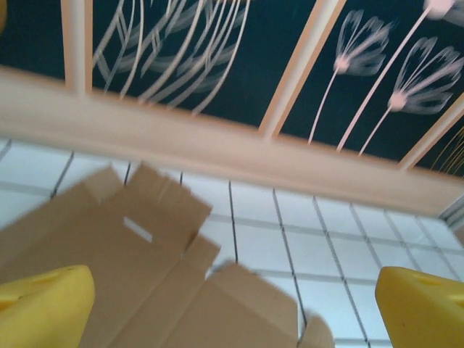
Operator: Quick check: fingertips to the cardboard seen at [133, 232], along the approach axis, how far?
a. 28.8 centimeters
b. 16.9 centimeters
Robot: a
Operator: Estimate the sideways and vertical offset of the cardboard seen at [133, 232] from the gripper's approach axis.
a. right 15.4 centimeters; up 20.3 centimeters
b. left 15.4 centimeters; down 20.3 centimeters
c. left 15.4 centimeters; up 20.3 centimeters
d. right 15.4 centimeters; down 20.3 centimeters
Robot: b
